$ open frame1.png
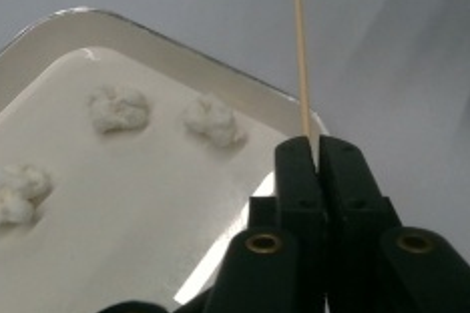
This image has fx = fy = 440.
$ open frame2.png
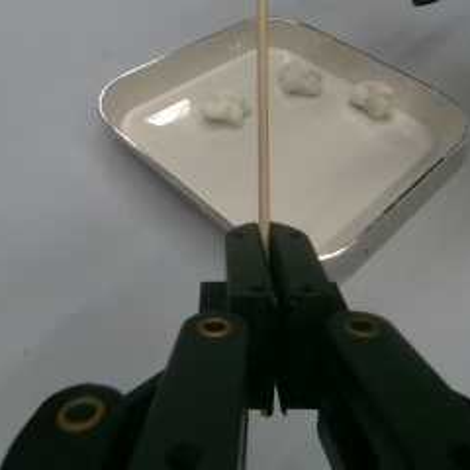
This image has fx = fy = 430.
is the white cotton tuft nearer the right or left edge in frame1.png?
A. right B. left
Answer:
B
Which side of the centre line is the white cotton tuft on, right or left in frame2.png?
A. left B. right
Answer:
B
